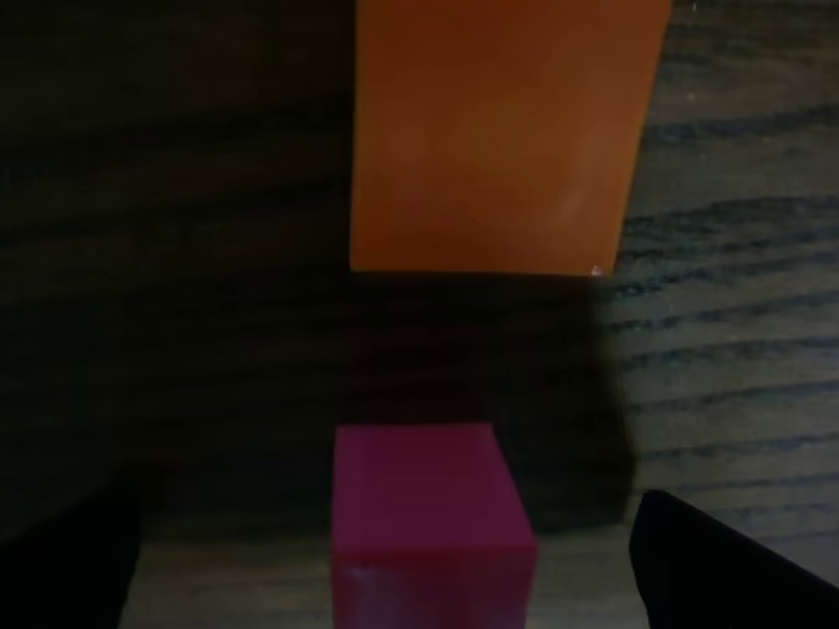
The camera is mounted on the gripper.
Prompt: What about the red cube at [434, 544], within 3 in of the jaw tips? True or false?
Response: True

